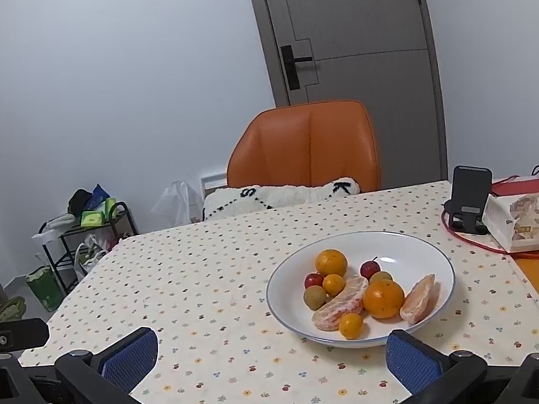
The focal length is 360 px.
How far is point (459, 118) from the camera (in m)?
1.476
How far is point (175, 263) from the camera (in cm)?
59.4
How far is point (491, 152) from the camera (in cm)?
123.3
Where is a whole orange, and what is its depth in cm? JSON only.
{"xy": [383, 300], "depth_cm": 33.9}
